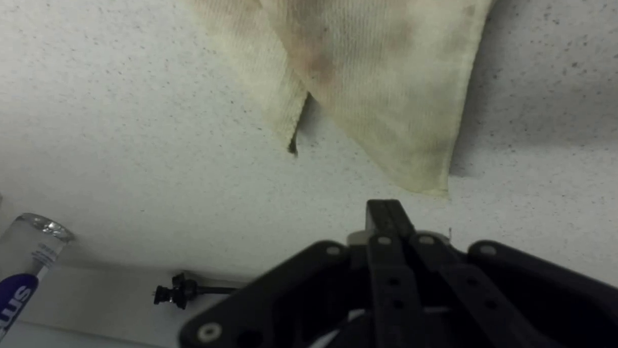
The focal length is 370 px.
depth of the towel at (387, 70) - 7.8 in
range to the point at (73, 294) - 25.9 in
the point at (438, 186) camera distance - 9.4 in
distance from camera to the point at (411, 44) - 7.3 in
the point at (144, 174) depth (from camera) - 14.6 in
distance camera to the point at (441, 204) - 11.5 in
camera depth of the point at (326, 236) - 15.2 in
